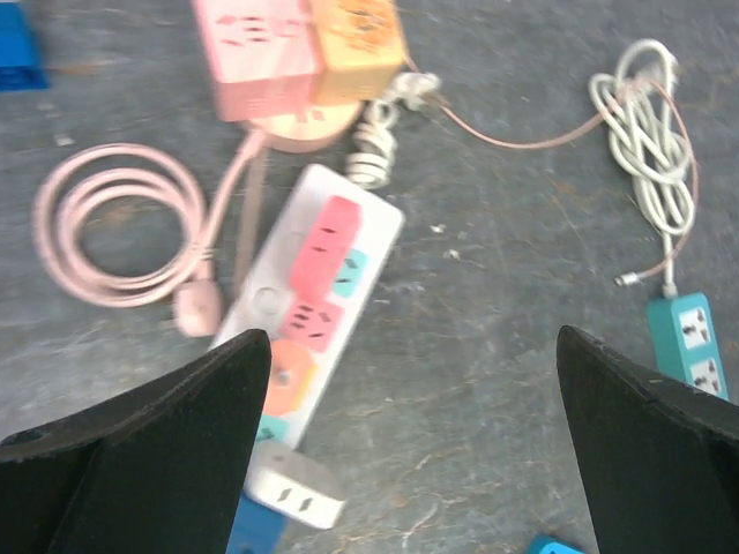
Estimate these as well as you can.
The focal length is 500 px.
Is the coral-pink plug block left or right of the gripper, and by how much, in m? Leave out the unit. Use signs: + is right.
-0.089
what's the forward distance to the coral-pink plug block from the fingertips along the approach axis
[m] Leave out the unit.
0.211
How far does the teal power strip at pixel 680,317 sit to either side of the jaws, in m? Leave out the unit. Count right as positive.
+0.247
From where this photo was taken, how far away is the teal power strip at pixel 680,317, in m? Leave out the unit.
0.462
